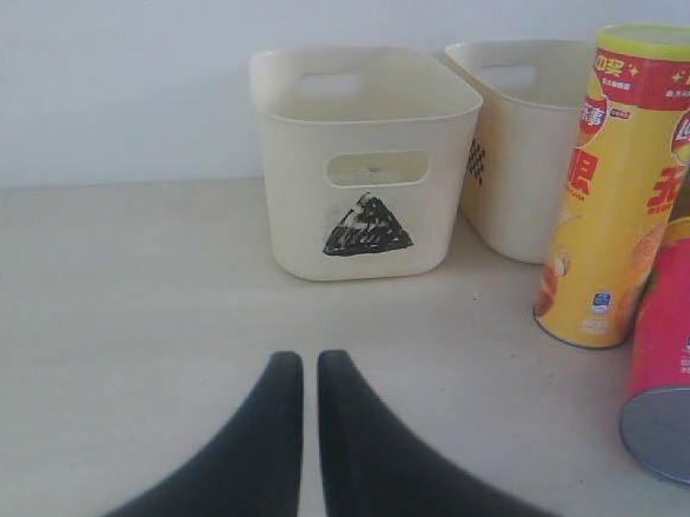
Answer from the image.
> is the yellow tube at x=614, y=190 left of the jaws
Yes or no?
no
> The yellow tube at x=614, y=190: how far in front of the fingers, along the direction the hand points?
9.5 in
